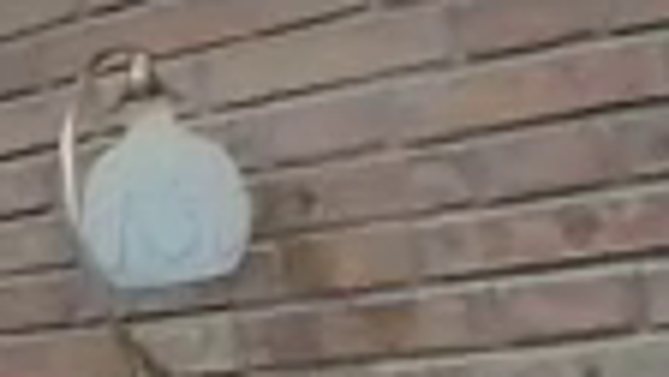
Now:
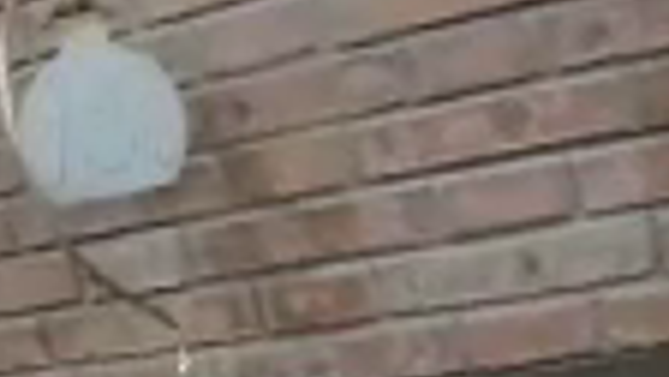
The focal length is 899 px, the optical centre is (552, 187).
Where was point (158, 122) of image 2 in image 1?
[221, 210]
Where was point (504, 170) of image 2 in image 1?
[571, 277]
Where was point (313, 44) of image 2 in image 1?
[382, 139]
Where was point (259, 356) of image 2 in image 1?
out of view
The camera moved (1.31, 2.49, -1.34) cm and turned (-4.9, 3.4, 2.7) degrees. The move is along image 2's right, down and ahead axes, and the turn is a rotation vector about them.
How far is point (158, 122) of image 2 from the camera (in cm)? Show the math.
Same point in image 1: (221, 210)
Lens distortion: too large to triangulate
Estimated depth ≈ 66.4 cm
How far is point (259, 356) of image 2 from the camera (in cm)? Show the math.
Same point in image 1: out of view, so can't triangulate
Estimated depth ≈ 78.6 cm
